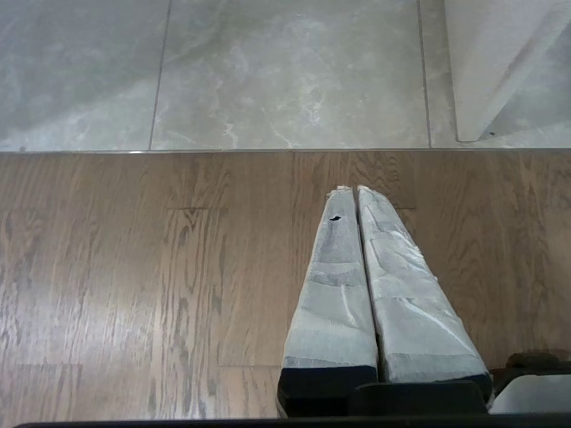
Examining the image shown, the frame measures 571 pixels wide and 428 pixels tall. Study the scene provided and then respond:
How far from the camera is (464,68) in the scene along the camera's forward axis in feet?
2.526

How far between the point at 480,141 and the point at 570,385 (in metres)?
0.528

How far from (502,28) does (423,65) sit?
29.9cm

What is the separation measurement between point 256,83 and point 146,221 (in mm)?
394

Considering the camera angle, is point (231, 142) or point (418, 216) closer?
point (418, 216)

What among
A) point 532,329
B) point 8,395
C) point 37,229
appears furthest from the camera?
point 37,229

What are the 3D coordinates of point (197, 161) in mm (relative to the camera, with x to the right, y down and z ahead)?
(-189, -113, 865)

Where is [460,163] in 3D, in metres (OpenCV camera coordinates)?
(0.376, -0.109, 0.802)

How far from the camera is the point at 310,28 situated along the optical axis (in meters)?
0.940

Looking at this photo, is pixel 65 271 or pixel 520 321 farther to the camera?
pixel 65 271

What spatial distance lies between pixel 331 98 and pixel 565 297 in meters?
0.637

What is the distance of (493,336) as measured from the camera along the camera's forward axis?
700 mm

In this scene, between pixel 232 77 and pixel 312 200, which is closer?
pixel 312 200

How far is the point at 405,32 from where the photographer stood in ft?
2.986

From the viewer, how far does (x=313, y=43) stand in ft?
3.042

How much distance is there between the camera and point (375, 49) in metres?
0.905

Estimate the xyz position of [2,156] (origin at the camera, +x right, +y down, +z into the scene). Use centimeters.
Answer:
(-62.3, -12.8, 91.5)

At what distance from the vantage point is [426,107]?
0.849 metres

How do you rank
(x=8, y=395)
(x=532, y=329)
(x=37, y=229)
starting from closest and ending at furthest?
(x=532, y=329), (x=8, y=395), (x=37, y=229)

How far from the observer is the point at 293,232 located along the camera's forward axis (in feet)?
2.618

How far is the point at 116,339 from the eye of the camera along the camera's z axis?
0.773 meters

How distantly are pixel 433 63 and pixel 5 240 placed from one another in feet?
3.316

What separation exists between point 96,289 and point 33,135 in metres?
0.397
